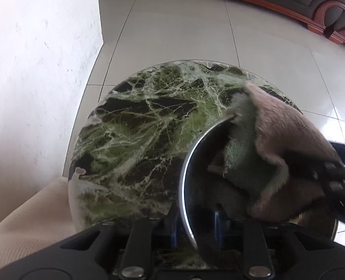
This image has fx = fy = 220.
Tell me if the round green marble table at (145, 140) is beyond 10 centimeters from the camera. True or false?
true

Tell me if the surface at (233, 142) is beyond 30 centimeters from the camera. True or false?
false

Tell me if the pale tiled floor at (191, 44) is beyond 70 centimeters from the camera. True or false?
true

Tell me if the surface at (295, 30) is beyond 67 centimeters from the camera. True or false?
true

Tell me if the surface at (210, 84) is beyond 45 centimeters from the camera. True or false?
false

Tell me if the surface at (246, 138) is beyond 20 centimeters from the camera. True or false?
false

